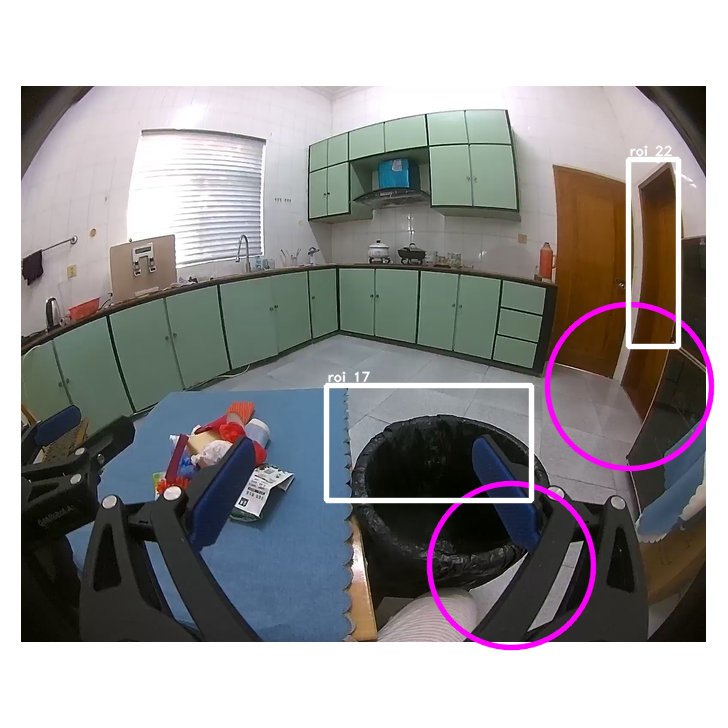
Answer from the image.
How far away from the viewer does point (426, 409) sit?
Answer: Roughly 4.9 ft.
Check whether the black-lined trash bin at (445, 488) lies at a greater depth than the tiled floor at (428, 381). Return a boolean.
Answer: False
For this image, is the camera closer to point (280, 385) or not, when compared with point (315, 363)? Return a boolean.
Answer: True
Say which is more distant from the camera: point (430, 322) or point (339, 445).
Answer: Point (430, 322).
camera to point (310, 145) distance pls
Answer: Roughly 7.5 ft.
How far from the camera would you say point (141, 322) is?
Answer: Roughly 3.9 ft.
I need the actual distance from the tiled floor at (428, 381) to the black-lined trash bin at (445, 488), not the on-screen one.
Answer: Roughly 4.4 ft.
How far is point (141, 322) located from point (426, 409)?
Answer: Roughly 6.1 ft.
